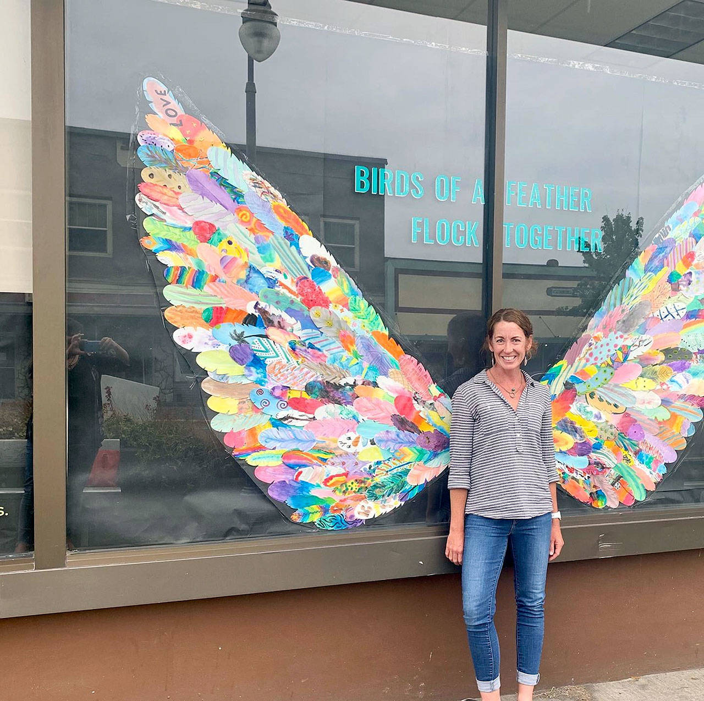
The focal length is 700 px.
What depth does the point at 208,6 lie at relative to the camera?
3.00 meters

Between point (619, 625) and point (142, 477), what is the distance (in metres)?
2.51

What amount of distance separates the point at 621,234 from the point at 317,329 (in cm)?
174

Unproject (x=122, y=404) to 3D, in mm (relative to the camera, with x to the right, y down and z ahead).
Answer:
(-941, 220, 2863)

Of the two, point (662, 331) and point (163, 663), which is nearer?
point (163, 663)

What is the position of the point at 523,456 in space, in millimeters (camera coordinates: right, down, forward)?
(715, 443, 2900)

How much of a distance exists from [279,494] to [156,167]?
1495 millimetres

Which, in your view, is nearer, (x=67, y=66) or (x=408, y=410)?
(x=67, y=66)

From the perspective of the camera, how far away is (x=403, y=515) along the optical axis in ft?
10.9

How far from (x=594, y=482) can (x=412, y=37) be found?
94.7 inches

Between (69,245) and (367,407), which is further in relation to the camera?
(367,407)

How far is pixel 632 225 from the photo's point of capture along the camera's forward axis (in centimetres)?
370

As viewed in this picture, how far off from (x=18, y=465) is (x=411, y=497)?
1.72 meters

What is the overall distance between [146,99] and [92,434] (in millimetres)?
1394

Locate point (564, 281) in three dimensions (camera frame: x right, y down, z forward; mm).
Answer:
(1094, -352, 3588)

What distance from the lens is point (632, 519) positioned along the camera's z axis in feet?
11.8

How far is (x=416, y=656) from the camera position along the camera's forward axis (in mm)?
3244

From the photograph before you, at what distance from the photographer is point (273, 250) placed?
122 inches

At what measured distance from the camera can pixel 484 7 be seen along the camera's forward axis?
3.42 metres

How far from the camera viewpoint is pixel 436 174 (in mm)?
3357

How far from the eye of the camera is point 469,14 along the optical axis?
3406 mm
